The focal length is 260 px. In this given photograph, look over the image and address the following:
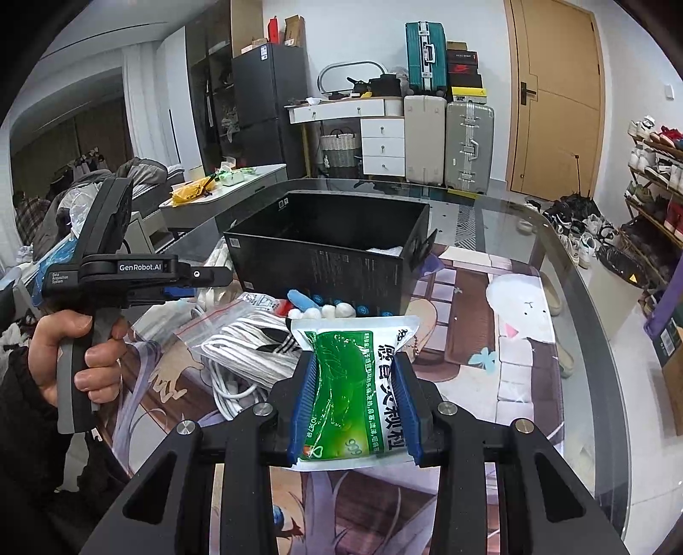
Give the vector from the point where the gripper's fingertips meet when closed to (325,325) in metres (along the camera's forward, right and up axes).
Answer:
(0.007, -0.016, 0.021)

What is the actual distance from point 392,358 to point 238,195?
47.78 inches

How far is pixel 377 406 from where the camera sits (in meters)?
0.104

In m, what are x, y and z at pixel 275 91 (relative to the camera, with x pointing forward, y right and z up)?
(1.679, -0.682, 1.776)

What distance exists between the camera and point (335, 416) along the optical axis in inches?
4.19

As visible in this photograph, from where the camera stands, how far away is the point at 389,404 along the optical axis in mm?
103

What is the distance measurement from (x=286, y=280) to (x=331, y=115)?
208.6cm

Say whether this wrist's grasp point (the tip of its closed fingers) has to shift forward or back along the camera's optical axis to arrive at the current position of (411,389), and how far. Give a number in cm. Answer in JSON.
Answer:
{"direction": "back", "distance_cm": 3.9}

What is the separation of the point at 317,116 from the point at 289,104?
33.7 cm

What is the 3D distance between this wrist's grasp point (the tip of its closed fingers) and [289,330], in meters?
0.068

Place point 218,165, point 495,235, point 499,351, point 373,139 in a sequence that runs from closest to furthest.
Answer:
1. point 499,351
2. point 495,235
3. point 373,139
4. point 218,165

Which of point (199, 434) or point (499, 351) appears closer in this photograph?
point (199, 434)

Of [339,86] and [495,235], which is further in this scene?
[339,86]

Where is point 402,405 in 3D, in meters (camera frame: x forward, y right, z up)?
(0.091, 0.018, -0.041)

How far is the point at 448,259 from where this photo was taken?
30.7 centimetres

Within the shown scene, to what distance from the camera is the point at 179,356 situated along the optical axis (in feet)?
0.679

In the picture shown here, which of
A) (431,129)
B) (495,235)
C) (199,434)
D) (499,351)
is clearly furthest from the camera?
(431,129)

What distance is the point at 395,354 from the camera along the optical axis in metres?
0.115

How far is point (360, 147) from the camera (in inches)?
75.98

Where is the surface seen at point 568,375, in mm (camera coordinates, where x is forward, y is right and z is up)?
(164, 187, -70)

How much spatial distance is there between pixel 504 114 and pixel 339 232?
2.310 metres

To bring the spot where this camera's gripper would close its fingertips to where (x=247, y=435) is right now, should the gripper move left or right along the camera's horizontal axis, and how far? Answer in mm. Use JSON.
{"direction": "left", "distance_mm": 33}

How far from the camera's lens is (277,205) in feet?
0.970

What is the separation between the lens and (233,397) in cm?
14.6

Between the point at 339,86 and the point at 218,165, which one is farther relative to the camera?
the point at 218,165

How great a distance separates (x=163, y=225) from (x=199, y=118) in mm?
1650

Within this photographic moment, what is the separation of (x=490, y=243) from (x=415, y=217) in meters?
0.165
